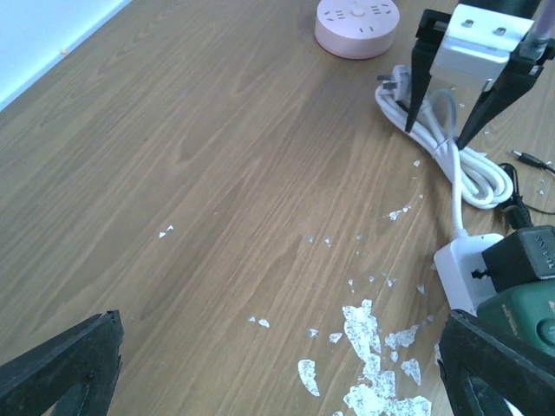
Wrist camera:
Query: With left and right reversed by mistake, which of the plug or the round pink socket would be picked as 'the one on the right'?
Result: the round pink socket
Query: If a bug swapped left and right in a detector, which object would it wrongly call the left one, the plug or the round pink socket?
Result: the plug
Query: If the true camera distance of the round pink socket were mistakenly recorded as the distance of the plug, would the recorded value for the plug be too low or too high?
Result: too high
